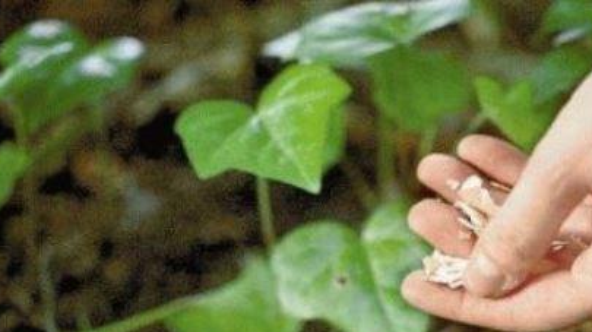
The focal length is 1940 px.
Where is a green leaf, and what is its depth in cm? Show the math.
Pixel: (268, 129)
Endpoints: (187, 152), (348, 95)
Size in the image = √((348 − 187)² + (152 − 95)²) = 171 px
Physical size ≈ 6.7 cm
Distance = focal length × physical size ÷ size in the image = 1940 × 6.7 ÷ 171 = 76.0 cm
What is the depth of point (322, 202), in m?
1.04
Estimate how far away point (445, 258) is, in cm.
75.9
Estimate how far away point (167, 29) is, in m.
1.08
